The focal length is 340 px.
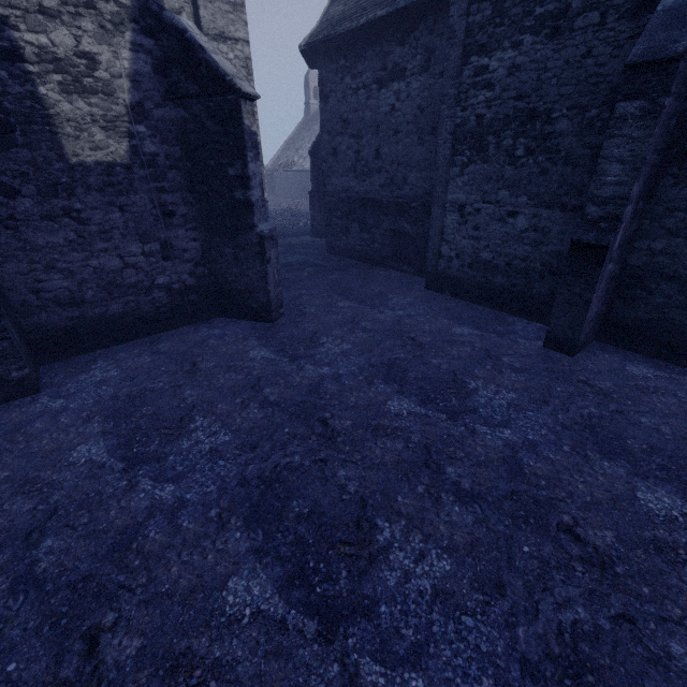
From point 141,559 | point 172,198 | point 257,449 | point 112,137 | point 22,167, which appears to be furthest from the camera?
point 172,198

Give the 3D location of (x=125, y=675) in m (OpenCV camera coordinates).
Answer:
(-1.75, 2.67, 2.76)

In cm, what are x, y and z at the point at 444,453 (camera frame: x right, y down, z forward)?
(140, 152, 475)

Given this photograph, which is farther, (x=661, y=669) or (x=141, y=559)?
(x=141, y=559)

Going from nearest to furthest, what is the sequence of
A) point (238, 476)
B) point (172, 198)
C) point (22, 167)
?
1. point (238, 476)
2. point (22, 167)
3. point (172, 198)

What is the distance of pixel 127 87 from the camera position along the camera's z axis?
21.1ft

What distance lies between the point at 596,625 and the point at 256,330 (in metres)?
7.47

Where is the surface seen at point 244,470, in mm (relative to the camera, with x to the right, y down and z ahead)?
(-1320, 1691, 4566)

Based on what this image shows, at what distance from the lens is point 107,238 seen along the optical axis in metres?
7.06

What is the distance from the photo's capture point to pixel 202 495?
424 centimetres

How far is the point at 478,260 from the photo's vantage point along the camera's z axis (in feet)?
29.7

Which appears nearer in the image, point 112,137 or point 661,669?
point 661,669

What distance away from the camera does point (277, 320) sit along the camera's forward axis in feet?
29.1

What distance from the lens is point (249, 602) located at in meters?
3.20

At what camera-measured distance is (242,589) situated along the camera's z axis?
10.8ft

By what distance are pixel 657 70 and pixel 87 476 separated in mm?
9758

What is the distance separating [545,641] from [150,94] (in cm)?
991

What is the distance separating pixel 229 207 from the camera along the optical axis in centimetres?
761

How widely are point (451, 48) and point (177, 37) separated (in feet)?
19.4

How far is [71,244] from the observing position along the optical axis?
22.1ft

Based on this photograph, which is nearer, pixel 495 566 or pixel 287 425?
pixel 495 566

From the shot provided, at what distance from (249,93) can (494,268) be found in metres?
6.72

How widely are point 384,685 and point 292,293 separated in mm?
9232
